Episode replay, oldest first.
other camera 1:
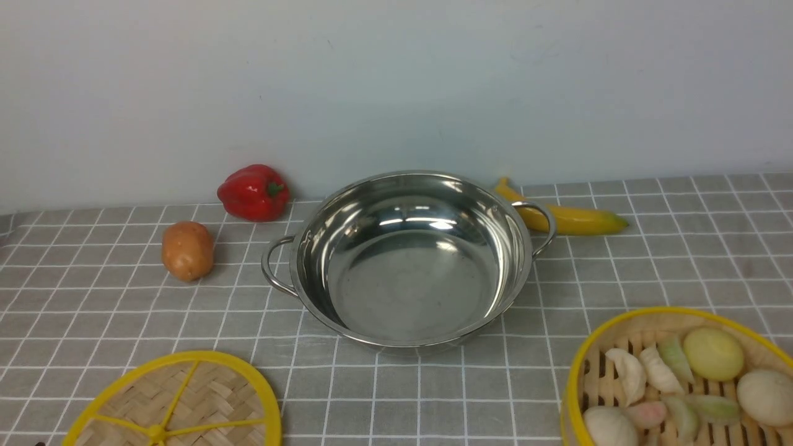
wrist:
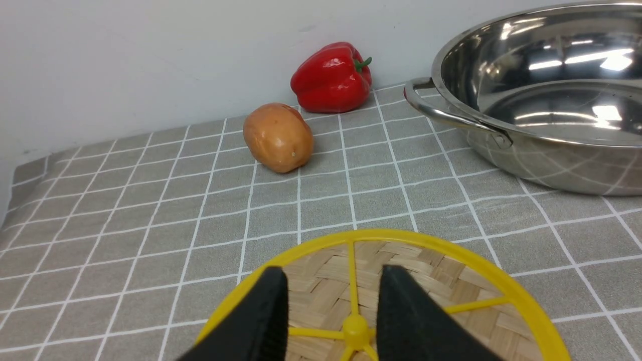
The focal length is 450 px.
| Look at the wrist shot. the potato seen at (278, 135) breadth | 0.058 m. |
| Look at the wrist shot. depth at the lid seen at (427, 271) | 0.286 m. |
